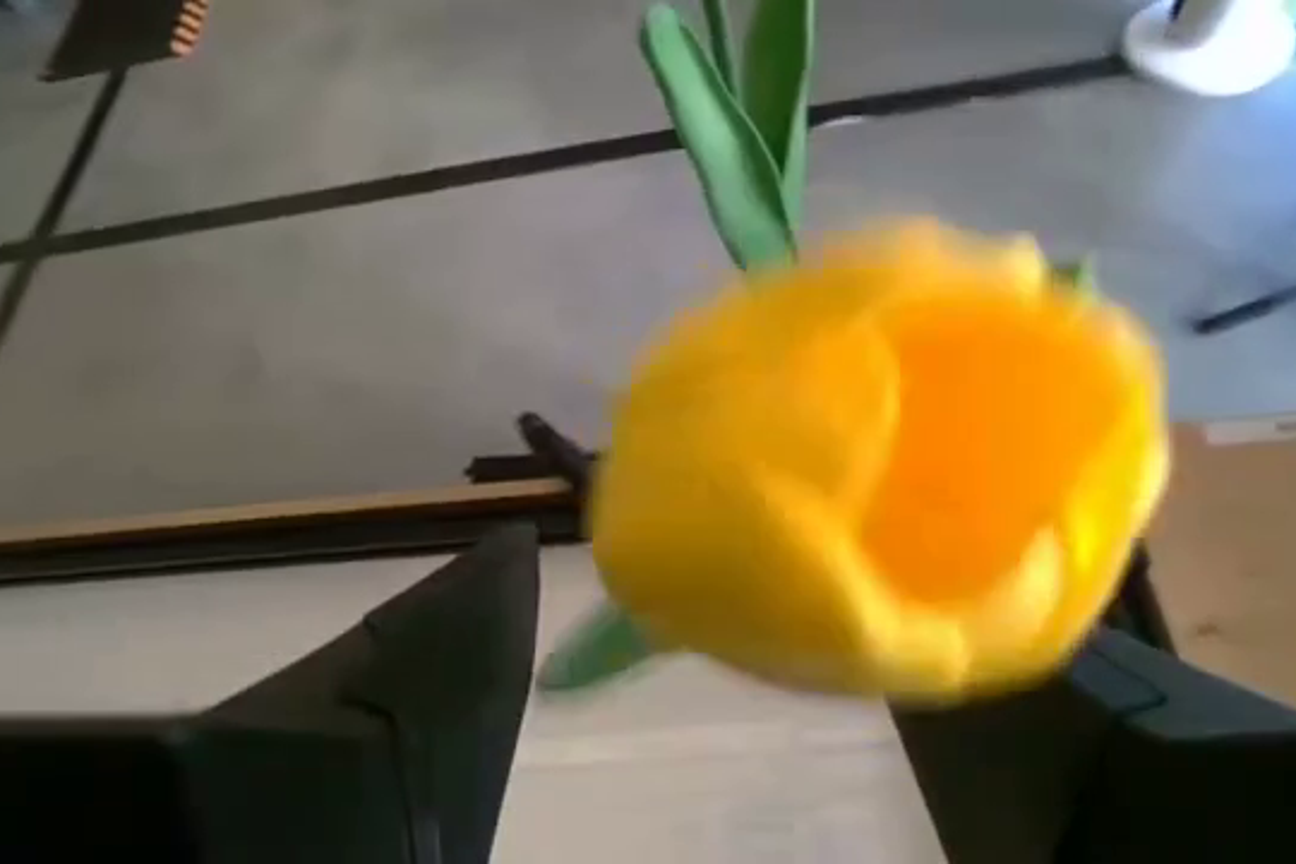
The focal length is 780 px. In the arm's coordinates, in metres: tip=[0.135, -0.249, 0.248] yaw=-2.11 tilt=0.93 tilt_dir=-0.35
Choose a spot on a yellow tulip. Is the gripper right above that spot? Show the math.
Yellow tulip: pixel (879, 481)
Going straight down, the gripper lands at: (797, 775)
Offset right in the picture ≈ 0.020 m
Offset up in the picture ≈ -0.015 m (as if seen from straight overhead; perspective puts the point's pixel above the landing spot)
Picture right, in the arm's axes = (cos(yaw), sin(yaw)) = (cos(-2.11), sin(-2.11)) = (-0.513, -0.858)
Picture up, in the arm's axes = (-sin(yaw), cos(yaw)) = (0.858, -0.513)
Move = offset right * picture right + offset up * picture up = 0.020 * (-0.513, -0.858) + (-0.015) * (0.858, -0.513) = (-0.023, -0.009) m
New position = tip + move = (0.135, -0.249) + (-0.023, -0.009) = (0.112, -0.258) m
Length of the move = sqrt((-0.023)^2 + (-0.009)^2) = 0.025 m
Lined up (within 0.02 m)? 0.025 >= 0.02, so no
